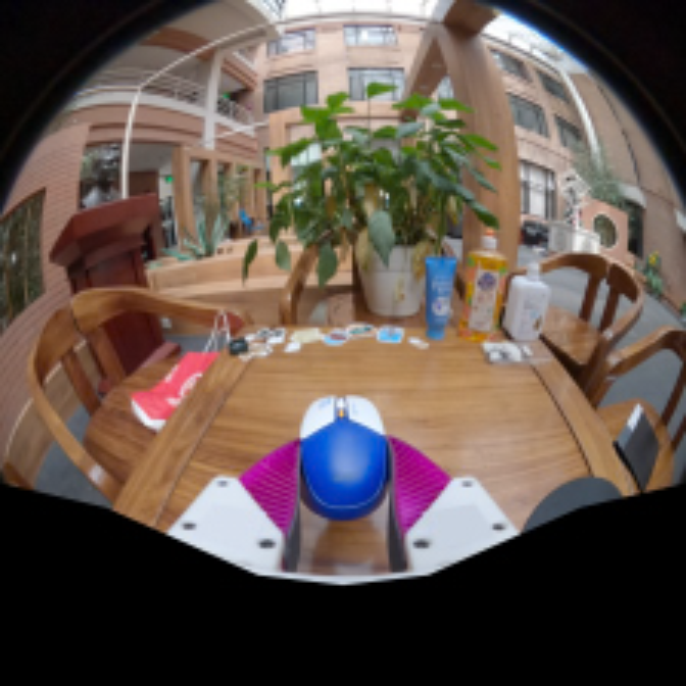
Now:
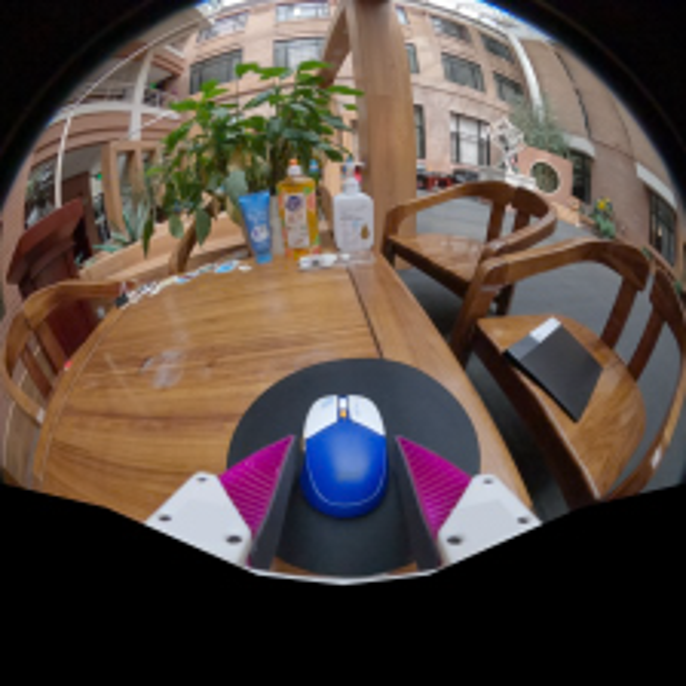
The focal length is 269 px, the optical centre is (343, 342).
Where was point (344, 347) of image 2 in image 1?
[569, 467]
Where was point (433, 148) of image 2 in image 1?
hidden
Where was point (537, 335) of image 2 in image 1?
[631, 423]
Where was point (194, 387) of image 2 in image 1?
hidden
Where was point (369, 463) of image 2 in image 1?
moved
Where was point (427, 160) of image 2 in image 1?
hidden
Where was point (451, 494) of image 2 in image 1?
on the gripper
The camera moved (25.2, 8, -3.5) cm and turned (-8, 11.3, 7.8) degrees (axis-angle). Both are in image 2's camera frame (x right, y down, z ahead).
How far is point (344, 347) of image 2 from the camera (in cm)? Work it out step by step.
Match in image 1: (569, 467)
Lens distortion: too large to triangulate
Depth by eye ≈ 31.5 cm
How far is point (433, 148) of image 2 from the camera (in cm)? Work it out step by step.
Match in image 1: hidden, so can't triangulate
Depth by eye ≈ 535.7 cm
